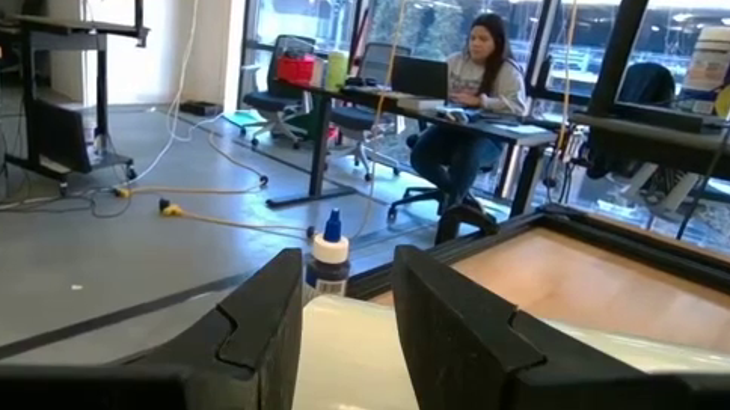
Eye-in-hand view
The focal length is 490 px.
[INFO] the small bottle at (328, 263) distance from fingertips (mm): 274
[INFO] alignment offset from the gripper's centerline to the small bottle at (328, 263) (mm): 15 right, 132 down
